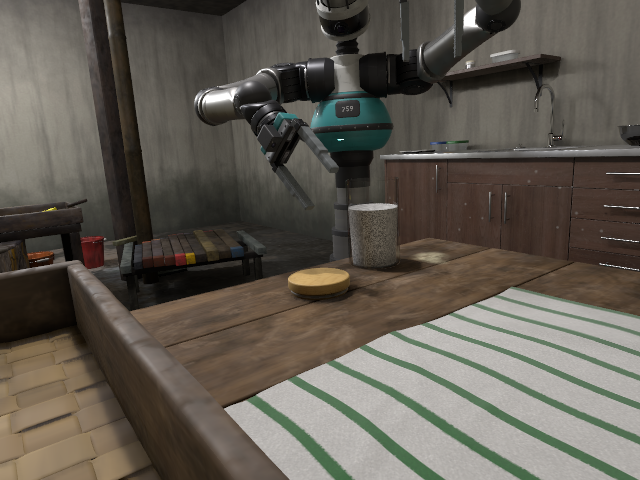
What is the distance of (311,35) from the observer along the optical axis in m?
4.42

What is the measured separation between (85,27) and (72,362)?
3506mm

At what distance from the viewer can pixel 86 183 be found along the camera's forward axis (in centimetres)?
516.2

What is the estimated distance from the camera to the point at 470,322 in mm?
560

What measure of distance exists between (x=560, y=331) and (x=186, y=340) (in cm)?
45.5

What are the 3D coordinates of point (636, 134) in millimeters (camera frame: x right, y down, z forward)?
(1518, -506, 2116)

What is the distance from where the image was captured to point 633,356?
45.4cm

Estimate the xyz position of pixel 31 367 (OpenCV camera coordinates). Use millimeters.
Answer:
(-309, 136, 472)

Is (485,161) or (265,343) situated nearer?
(265,343)

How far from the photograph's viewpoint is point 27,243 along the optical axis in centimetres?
489.5

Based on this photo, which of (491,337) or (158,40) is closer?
(491,337)

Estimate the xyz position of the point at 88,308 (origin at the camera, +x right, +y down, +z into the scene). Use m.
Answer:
(-0.243, 0.072, 0.462)

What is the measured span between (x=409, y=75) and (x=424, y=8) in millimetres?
2568

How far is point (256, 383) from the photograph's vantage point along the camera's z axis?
17.49 inches

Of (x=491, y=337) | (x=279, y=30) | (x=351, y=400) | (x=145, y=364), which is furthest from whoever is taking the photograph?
(x=279, y=30)

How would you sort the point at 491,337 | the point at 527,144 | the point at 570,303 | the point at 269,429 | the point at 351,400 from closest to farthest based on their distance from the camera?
the point at 269,429, the point at 351,400, the point at 491,337, the point at 570,303, the point at 527,144

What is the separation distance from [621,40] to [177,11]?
496.2 centimetres

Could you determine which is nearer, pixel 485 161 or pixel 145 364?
pixel 145 364

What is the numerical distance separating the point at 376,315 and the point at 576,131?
2.57 metres

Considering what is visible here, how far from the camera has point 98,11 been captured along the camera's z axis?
3.20m

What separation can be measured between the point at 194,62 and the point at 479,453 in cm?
617.4

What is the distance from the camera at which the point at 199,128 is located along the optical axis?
5.87m

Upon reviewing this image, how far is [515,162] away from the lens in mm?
2324
